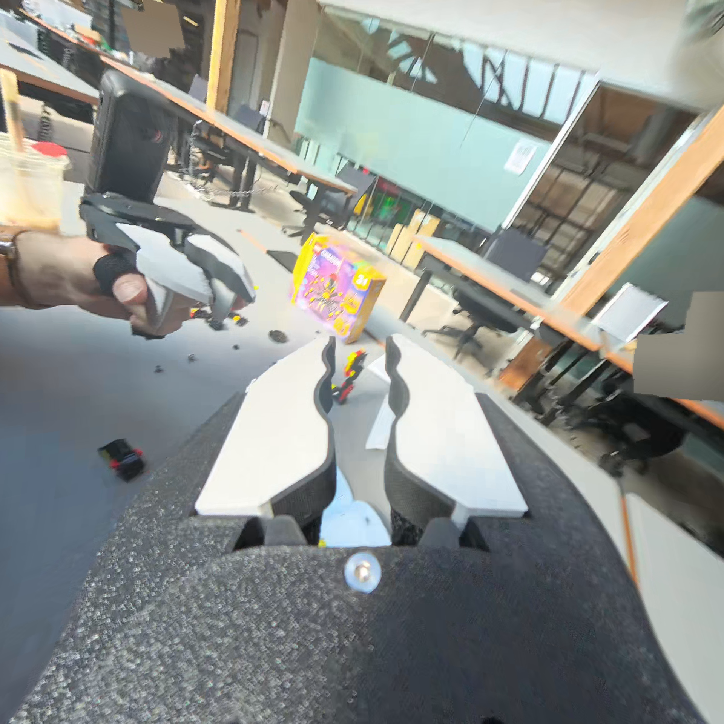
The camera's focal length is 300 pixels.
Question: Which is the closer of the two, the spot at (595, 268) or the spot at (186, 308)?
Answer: The spot at (186, 308)

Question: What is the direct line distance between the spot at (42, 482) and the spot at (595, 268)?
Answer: 2.70 m

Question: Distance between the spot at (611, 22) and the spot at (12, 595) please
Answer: 4.62 m

